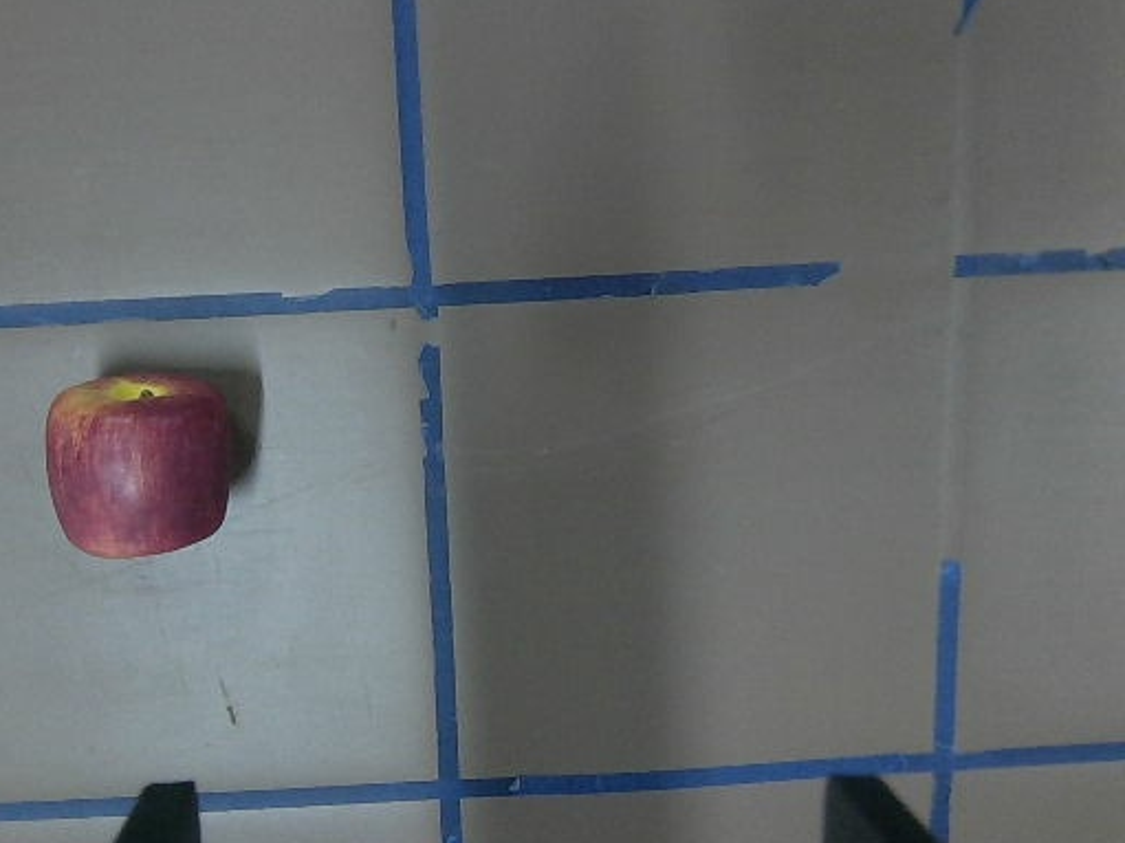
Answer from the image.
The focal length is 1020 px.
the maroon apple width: 7.1 cm.
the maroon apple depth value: 39.6 cm.
